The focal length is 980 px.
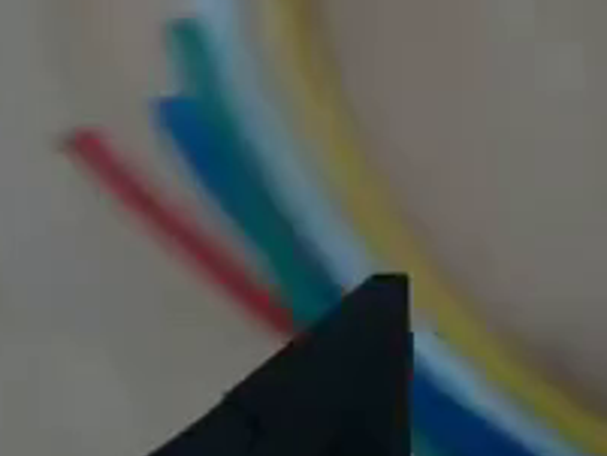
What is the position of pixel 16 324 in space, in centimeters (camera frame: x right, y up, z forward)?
(-5.1, -1.7, 19.0)

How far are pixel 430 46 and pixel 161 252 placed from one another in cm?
5.9

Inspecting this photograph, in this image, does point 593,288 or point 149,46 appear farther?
point 149,46

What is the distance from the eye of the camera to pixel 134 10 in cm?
18.8

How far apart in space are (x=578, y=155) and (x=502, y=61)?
2.0cm

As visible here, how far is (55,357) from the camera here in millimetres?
184

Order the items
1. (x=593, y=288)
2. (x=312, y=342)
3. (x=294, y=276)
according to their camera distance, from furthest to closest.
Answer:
(x=294, y=276), (x=593, y=288), (x=312, y=342)

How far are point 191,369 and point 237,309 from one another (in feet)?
0.042

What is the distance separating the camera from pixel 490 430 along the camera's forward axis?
0.471 feet

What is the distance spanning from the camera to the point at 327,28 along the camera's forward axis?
0.167 meters

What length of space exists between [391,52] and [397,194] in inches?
0.93

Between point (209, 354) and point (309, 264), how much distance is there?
0.076 feet

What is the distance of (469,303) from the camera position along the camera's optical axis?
149mm

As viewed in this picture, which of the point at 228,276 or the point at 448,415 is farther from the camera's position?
the point at 228,276

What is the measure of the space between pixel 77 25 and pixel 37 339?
59 mm

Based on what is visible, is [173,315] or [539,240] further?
[173,315]

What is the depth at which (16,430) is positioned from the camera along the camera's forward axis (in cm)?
18.6

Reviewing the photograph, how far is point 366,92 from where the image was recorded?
0.531ft

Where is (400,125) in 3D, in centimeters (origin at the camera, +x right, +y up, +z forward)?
(1.6, 1.7, 15.8)

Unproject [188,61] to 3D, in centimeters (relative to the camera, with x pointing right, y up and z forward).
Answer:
(-2.0, 3.0, 18.0)

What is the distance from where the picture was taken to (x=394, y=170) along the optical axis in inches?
6.20

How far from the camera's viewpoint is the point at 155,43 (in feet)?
0.605

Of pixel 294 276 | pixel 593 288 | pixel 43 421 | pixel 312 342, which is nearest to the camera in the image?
pixel 312 342
